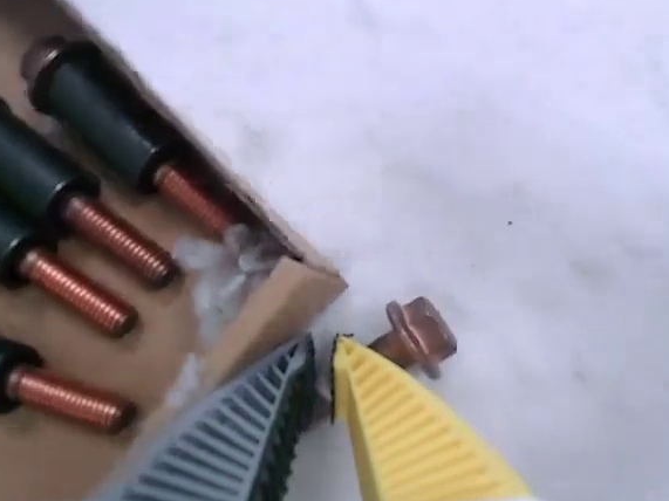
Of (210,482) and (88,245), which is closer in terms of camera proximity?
(210,482)

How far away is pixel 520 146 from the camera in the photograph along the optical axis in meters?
0.156

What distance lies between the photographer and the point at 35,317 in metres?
0.182

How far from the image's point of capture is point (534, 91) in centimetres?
15.7

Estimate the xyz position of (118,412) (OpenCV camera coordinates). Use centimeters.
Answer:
(-6.6, 5.0, 16.3)

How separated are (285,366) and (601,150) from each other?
107 mm

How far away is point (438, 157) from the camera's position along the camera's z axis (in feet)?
0.528

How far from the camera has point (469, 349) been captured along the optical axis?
0.498 ft

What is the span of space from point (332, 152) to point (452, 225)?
4.5 centimetres

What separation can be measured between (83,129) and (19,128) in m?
0.021

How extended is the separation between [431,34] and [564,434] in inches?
4.89

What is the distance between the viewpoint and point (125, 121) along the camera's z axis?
16.2 centimetres

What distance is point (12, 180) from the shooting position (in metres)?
0.163

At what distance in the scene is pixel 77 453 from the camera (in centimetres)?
17.5

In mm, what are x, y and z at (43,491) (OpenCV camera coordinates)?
(-97, 80, 177)

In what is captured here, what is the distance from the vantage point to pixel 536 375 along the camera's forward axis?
5.78 inches

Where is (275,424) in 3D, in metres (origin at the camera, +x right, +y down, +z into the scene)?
(-0.011, 0.033, 0.099)

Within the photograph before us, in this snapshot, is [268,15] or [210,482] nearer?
[210,482]

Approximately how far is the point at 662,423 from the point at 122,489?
0.437 feet
